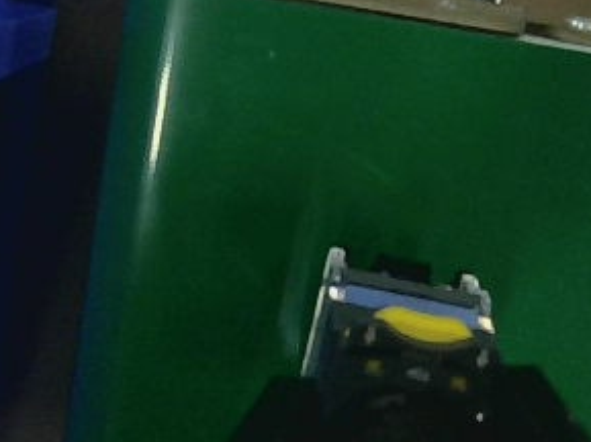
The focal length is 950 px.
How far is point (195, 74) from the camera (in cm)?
18.6
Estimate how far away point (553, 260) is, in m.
0.197
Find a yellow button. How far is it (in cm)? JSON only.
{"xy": [430, 328], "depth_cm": 15.7}
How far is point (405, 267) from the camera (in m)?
0.192
